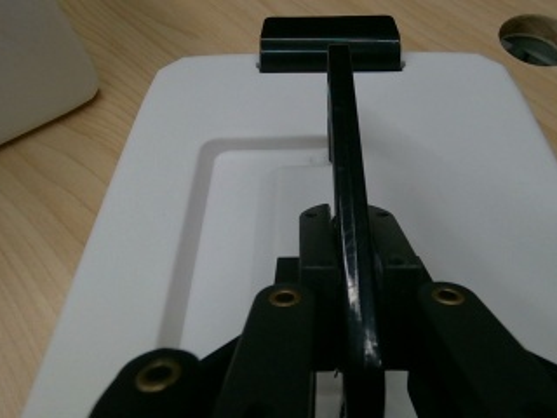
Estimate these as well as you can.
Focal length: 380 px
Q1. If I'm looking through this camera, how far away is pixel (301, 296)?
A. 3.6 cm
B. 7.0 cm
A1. B

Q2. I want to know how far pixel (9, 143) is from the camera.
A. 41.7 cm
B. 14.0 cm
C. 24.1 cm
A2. C

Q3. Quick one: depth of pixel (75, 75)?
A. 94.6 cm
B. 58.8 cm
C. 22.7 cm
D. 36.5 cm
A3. C

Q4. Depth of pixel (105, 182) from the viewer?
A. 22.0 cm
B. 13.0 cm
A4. A

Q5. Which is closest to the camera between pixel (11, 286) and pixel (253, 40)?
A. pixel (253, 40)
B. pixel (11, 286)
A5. B

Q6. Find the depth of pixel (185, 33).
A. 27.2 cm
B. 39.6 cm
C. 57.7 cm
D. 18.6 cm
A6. A

